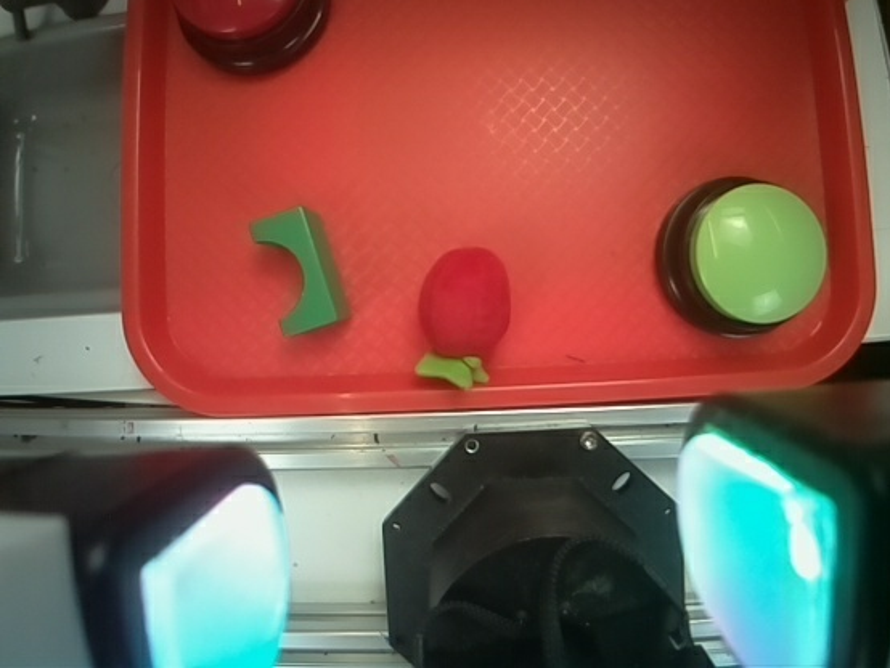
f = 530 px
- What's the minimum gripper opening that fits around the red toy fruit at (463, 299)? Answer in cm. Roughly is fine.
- roughly 4 cm
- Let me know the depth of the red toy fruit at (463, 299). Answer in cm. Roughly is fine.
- The depth is 25 cm.
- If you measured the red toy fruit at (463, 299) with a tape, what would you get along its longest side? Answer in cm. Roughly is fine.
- That's around 7 cm.
